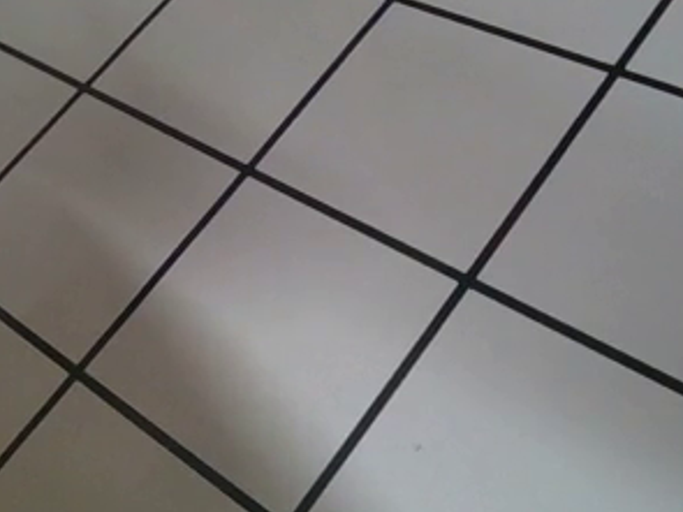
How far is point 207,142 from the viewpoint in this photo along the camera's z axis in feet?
1.206

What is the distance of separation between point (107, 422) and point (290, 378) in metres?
0.066

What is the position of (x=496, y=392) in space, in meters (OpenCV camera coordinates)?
(0.047, 0.042, 0.286)

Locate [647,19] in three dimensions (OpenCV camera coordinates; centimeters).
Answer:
(11.4, -8.8, 34.9)

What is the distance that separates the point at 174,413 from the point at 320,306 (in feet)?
0.201

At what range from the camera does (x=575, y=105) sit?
0.336m

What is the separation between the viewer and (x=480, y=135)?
1.110ft

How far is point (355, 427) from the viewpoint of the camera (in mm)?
290

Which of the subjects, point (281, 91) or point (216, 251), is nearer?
point (216, 251)

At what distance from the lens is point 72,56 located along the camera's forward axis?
414 millimetres

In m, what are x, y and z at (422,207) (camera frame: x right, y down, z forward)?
(0.028, -0.017, 0.328)

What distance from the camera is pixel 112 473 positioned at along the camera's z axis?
0.984ft

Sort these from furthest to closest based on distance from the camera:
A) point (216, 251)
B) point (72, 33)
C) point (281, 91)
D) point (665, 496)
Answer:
point (72, 33) → point (281, 91) → point (216, 251) → point (665, 496)

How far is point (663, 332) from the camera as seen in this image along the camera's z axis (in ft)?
0.934

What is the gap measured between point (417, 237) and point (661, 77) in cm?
10.5

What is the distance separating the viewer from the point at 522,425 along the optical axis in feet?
0.916

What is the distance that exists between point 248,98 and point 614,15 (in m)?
0.146

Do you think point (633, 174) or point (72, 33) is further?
point (72, 33)

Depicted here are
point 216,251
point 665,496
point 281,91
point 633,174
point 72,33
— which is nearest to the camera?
point 665,496

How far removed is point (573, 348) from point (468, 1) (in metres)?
0.159

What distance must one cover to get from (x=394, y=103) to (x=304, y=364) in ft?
0.368

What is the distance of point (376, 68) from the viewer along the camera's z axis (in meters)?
0.367

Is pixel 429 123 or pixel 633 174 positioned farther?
pixel 429 123
